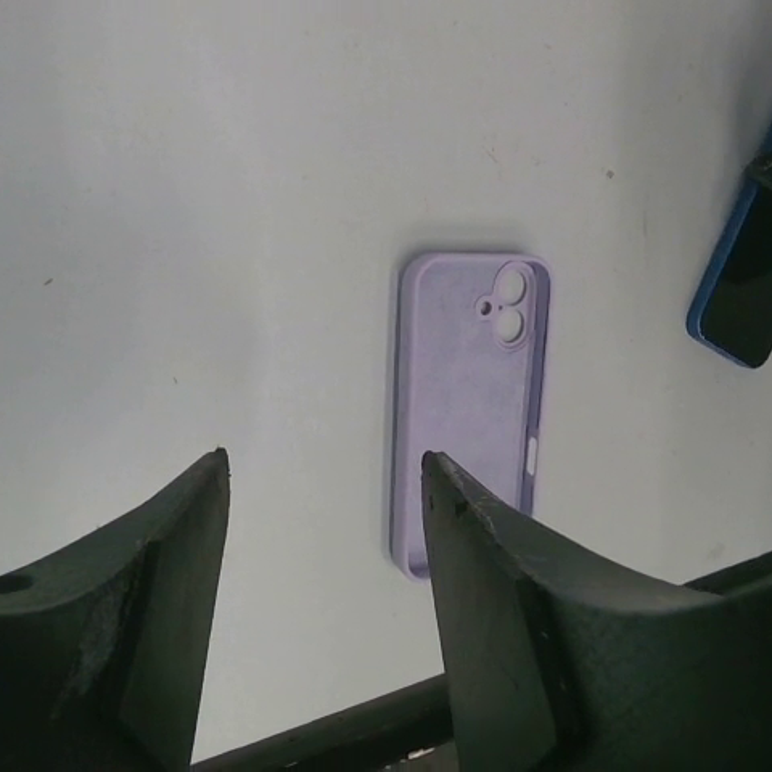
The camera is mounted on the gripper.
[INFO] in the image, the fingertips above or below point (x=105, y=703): above
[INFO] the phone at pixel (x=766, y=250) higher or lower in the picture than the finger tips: higher
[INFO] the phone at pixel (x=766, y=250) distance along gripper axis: 19 cm
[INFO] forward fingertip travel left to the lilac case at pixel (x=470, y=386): 10 cm
